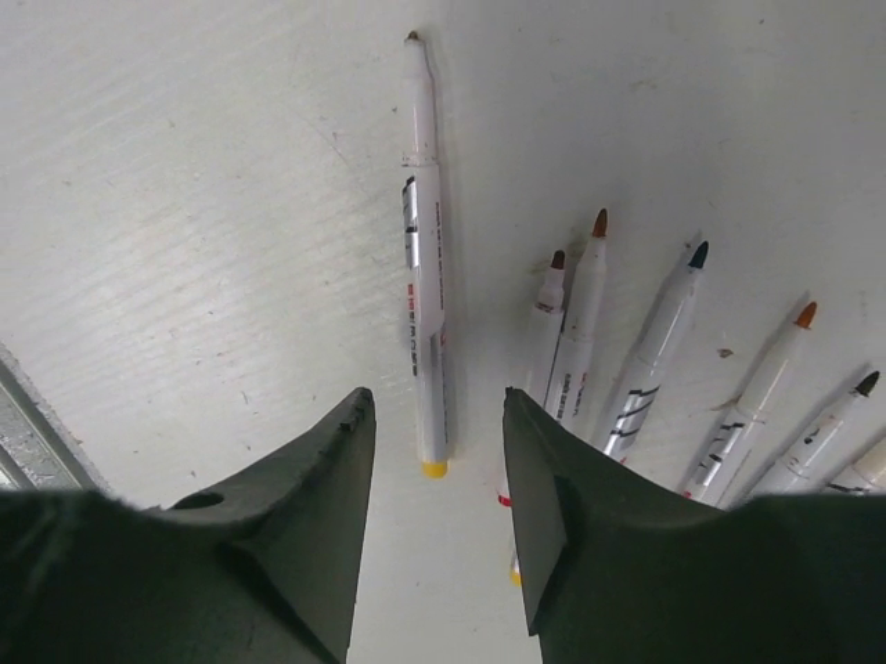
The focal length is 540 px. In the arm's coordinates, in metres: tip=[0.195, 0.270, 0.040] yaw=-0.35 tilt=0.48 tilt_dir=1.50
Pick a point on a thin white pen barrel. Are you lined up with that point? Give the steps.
Thin white pen barrel: at (568, 383)
Going straight down, the gripper lands at: (448, 372)
Offset right in the image ≈ 0.035 m
Offset up in the image ≈ 0.000 m
Image right, in the arm's axes = (cos(yaw), sin(yaw)) = (cos(-0.35), sin(-0.35)) = (0.939, -0.343)
Image up, in the arm's axes = (-sin(yaw), cos(yaw)) = (0.343, 0.939)
Move = offset right × image right + offset up × image up = 0.035 × (0.939, -0.343) + 0.000 × (0.343, 0.939) = (0.033, -0.012) m
Goal = tip + move = (0.195, 0.270) + (0.033, -0.012) = (0.228, 0.258) m
Length of the move = √(0.033² + (-0.012)²) = 0.035 m
Lined up (within 0.02 m)? 0.035 ≥ 0.02, so no
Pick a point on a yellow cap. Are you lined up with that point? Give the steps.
Yellow cap: at (435, 471)
Going straight down, the gripper lands at: (448, 372)
Offset right in the image ≈ -0.004 m
Offset up in the image ≈ -0.036 m
Image right, in the arm's axes = (cos(yaw), sin(yaw)) = (cos(-0.35), sin(-0.35)) = (0.939, -0.343)
Image up, in the arm's axes = (-sin(yaw), cos(yaw)) = (0.343, 0.939)
Move = offset right × image right + offset up × image up = -0.004 × (0.939, -0.343) + (-0.036) × (0.343, 0.939) = (-0.016, -0.032) m
Goal = tip + move = (0.195, 0.270) + (-0.016, -0.032) = (0.179, 0.238) m
Length of the move = √((-0.016)² + (-0.032)²) = 0.036 m
Lined up (within 0.02 m)? 0.036 ≥ 0.02, so no
